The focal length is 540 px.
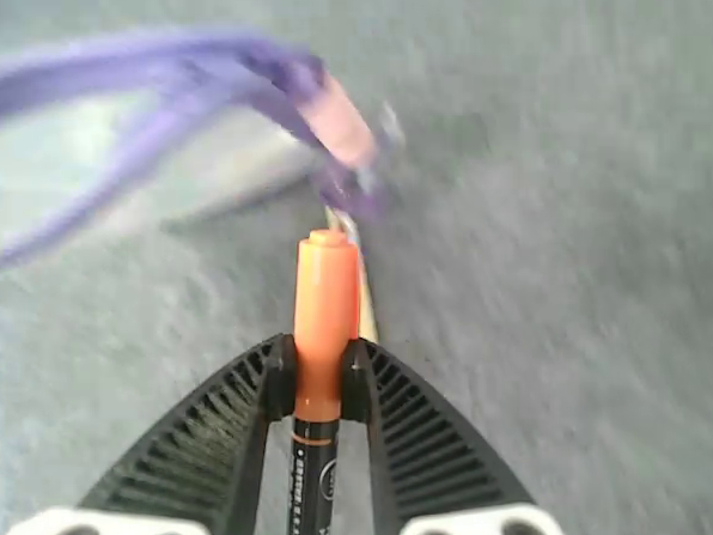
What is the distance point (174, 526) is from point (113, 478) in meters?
0.016

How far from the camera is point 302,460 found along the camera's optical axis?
132mm

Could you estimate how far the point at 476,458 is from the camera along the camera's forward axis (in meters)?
0.092

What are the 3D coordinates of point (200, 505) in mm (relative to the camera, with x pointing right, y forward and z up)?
(-24, 82, -36)

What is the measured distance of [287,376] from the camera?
11.9 centimetres

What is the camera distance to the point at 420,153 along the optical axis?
311mm

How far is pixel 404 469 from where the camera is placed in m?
0.091

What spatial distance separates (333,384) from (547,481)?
180 mm

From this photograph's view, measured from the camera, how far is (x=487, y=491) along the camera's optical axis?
0.085m

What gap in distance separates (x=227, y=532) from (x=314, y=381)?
0.166 ft

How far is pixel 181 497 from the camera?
8.3 centimetres

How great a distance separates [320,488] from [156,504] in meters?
0.059

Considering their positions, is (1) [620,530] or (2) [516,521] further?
(1) [620,530]

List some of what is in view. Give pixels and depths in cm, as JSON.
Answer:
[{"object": "pen", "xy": [324, 302], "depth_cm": 13.0}]

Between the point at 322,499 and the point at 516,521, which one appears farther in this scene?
the point at 322,499

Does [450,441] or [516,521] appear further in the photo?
[450,441]

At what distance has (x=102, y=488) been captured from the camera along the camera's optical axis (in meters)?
0.084

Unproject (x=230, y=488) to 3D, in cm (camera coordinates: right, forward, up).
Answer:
(-2.0, 8.5, -3.5)
